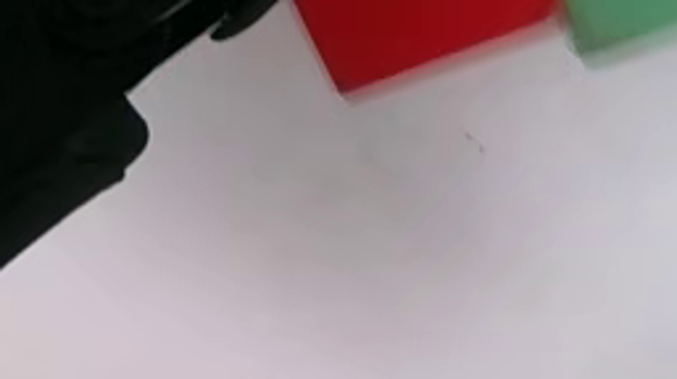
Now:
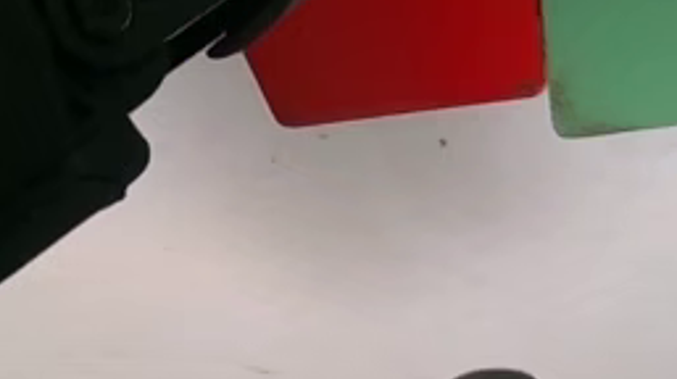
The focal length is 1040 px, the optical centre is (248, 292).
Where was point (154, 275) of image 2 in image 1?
[224, 341]
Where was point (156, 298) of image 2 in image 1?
[228, 369]
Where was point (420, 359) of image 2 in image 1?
out of view
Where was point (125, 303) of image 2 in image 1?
out of view
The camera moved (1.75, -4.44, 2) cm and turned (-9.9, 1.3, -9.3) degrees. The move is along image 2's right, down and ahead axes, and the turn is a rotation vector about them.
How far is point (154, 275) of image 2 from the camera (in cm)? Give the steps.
In image 1: (224, 341)
Lens distortion: small
Corrected for the turn = (224, 341) rotated by (9.9, -1.3, 9.3) degrees = (207, 155)
Shift in y = 155 - 275 = -120 px
Pixels from centre = 155 - 292 = -137 px
Depth = (focal length × move down - pixels from centre × move ahead) / shift = (1040 × (-4.44) - (-137) × 2) / (-120) = (-4617.6 - (-274)) / (-120) = -4343.6 / (-120) = 36.2 cm
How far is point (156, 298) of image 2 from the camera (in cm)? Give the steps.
In image 1: (228, 369)
Lens distortion: small
Corrected for the turn = (228, 369) rotated by (9.9, -1.3, 9.3) degrees = (207, 183)
Shift in y = 183 - 298 = -115 px
Pixels from centre = 183 - 292 = -109 px
Depth = (focal length × move down - pixels from centre × move ahead) / shift = (1040 × (-4.44) - (-109) × 2) / (-115) = (-4617.6 - (-218)) / (-115) = -4399.6 / (-115) = 38.3 cm
